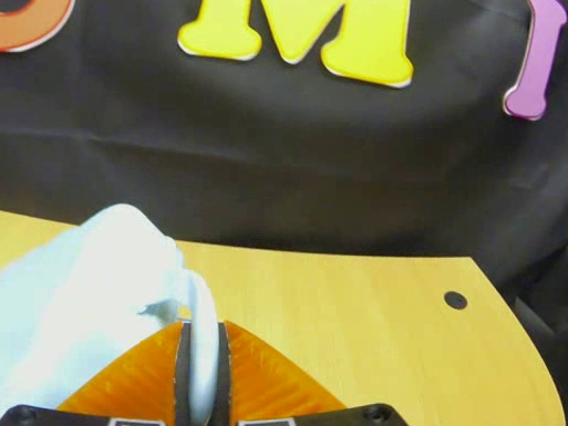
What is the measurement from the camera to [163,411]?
76 mm

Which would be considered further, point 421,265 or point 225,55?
point 421,265

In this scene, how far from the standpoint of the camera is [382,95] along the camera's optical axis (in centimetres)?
48.7

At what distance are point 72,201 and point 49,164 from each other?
8.8 centimetres

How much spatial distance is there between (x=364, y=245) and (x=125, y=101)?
509mm

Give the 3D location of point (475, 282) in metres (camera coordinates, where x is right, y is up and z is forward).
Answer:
(0.401, -0.169, 0.637)

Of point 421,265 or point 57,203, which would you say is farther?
point 421,265

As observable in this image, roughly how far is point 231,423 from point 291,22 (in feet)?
1.592

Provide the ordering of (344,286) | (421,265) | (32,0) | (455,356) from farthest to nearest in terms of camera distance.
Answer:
(421,265) > (344,286) > (455,356) > (32,0)

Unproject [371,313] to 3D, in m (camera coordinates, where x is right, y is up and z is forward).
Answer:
(0.143, -0.180, 0.526)

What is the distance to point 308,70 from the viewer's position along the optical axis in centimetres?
45.3

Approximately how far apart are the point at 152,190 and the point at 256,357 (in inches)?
18.81

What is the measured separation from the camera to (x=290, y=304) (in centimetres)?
51.4

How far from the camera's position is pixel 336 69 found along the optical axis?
17.96 inches

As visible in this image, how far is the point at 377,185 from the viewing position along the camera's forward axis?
583mm

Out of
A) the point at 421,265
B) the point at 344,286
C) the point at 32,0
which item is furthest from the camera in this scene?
the point at 421,265

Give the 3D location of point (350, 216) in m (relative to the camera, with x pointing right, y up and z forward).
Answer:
(0.119, -0.008, 0.618)

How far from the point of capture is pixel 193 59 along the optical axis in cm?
42.2

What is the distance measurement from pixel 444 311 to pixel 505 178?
320mm

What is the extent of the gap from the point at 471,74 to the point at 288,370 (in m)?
0.574

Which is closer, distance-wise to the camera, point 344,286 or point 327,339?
point 327,339

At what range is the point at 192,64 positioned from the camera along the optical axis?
425 millimetres

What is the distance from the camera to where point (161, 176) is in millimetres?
521
